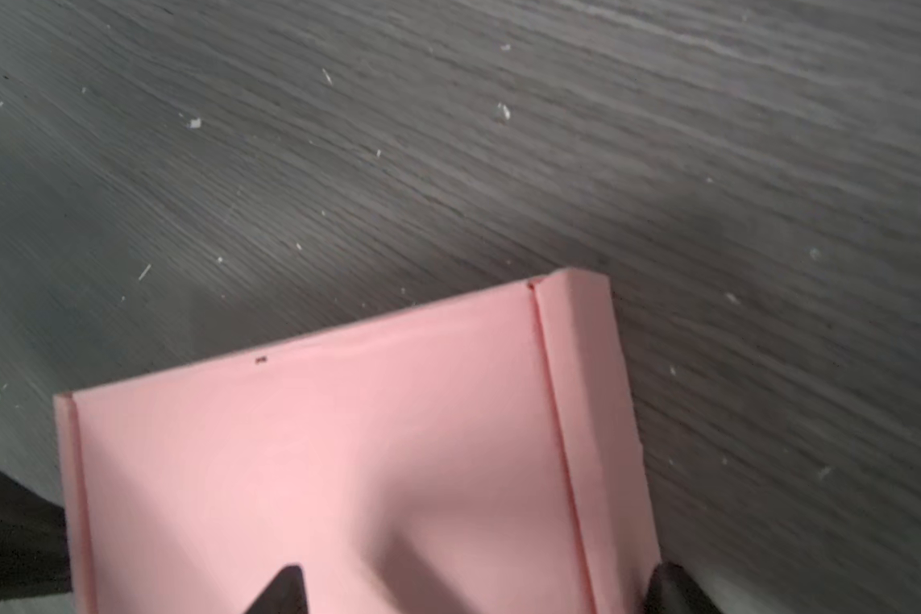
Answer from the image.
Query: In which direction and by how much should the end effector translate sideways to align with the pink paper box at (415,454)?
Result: left 1.1 cm
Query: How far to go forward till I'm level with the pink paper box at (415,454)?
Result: 1.5 cm
